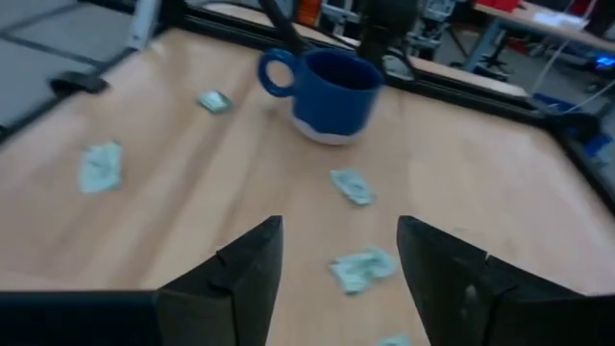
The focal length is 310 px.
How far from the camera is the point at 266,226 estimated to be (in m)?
0.095

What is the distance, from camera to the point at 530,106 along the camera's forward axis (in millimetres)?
593

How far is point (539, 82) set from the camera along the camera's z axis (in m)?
2.933

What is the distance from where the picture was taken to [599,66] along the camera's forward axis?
3.433 meters

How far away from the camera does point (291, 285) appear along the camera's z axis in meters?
0.255

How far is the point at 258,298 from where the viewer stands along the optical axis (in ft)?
0.245

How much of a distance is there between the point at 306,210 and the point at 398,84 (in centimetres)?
35.5

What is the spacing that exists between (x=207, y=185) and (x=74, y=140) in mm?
145

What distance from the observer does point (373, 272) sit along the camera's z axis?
276mm

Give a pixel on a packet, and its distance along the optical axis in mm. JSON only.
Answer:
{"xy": [360, 269], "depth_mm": 275}

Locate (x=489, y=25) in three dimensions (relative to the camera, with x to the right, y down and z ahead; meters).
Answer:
(1.157, -0.962, 1.982)

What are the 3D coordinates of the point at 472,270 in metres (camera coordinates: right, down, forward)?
(0.035, 0.021, 0.067)

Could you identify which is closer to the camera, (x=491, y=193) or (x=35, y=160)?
(x=35, y=160)

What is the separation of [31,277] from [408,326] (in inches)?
11.17

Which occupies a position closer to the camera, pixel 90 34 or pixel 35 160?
pixel 35 160

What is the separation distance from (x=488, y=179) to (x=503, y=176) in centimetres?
3.0

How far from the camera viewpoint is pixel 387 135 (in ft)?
1.466

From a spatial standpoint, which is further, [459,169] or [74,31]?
[74,31]
